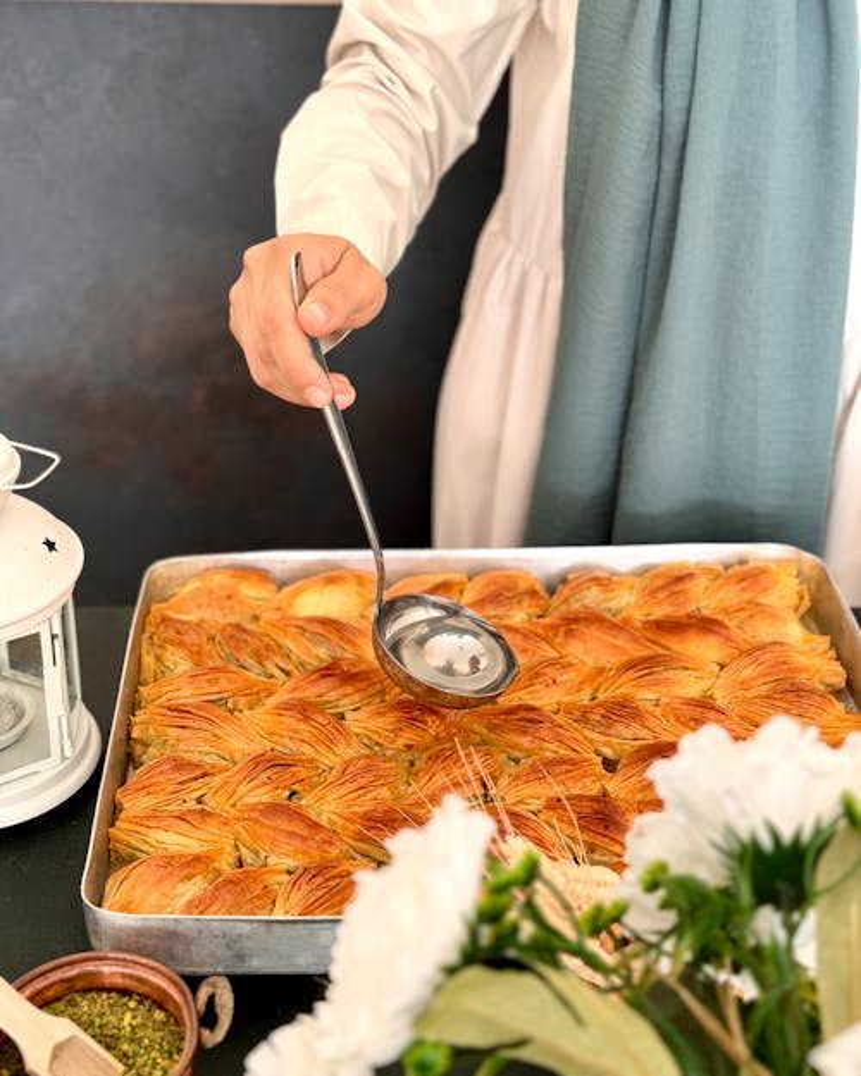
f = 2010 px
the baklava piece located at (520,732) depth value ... 109 centimeters
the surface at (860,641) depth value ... 115 centimeters
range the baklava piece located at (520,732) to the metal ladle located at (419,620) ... 12 centimeters
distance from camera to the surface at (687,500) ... 133 centimeters
